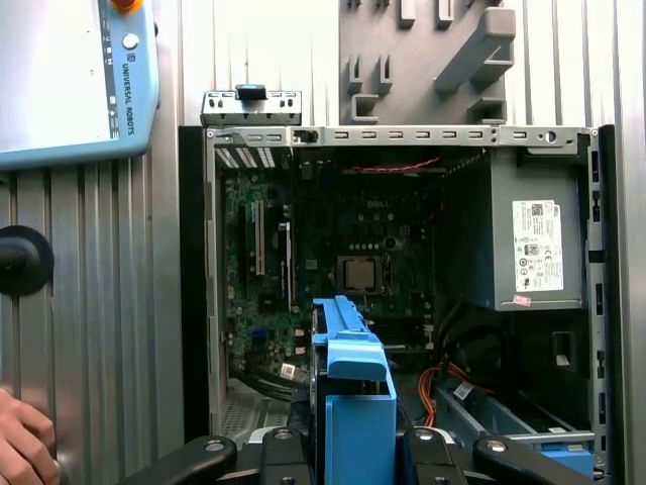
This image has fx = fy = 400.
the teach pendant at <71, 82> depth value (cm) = 44.7
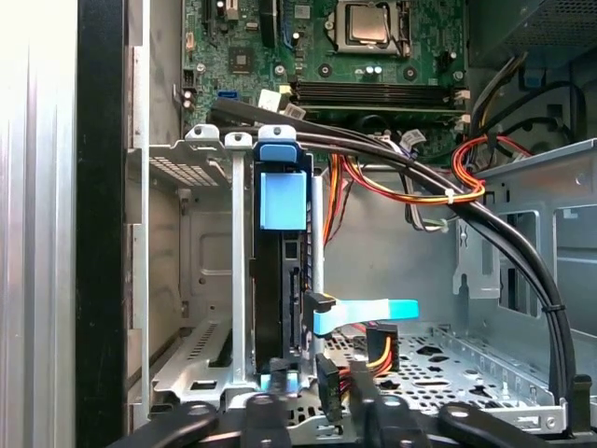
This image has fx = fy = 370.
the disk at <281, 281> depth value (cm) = 17.4
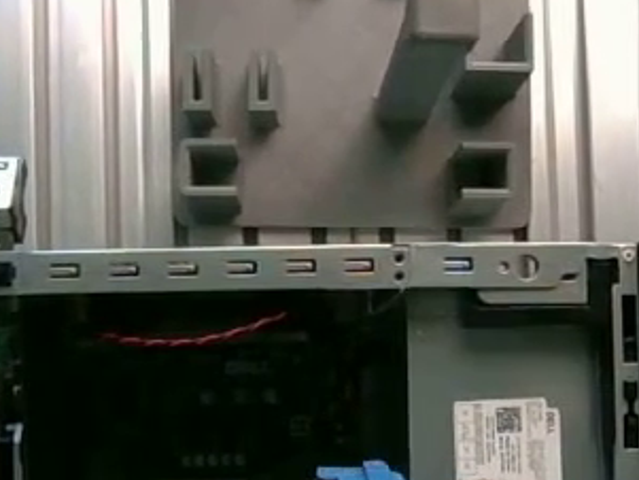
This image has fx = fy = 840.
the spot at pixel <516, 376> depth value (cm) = 32.7
